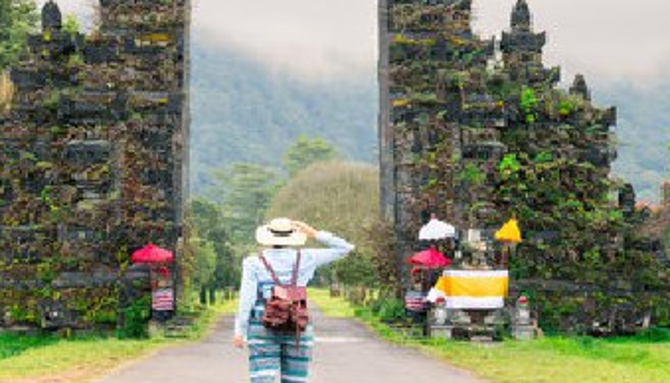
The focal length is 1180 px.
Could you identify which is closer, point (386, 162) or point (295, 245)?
point (295, 245)

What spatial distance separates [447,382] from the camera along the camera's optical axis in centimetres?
1731

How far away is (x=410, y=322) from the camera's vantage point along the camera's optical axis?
3004 centimetres

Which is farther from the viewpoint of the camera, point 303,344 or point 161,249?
point 161,249

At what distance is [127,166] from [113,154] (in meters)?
0.47

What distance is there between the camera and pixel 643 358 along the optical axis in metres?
22.3

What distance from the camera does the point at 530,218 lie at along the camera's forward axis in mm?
30222

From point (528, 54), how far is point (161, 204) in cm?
1128

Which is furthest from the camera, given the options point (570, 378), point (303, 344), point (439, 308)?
point (439, 308)

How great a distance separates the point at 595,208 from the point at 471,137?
4182 mm

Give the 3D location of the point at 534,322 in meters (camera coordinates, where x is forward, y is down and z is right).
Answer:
(28.03, 3.06, 4.66)

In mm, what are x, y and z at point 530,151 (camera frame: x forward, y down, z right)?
(31183, -1070, 5118)

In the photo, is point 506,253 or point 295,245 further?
point 506,253

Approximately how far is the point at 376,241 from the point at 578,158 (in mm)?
7157

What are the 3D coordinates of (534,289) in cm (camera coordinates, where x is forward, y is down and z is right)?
(2922, 238, 486)

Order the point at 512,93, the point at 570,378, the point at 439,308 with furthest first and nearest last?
the point at 512,93 > the point at 439,308 > the point at 570,378

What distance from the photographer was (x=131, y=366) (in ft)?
63.8

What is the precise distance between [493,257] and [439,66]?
25.1 ft

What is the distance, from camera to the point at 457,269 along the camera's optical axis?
26114 mm

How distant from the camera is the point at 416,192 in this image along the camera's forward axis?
105 ft

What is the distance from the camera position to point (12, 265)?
29.4 meters

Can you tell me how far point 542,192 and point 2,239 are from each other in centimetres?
1413

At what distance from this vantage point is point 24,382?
16.2 meters
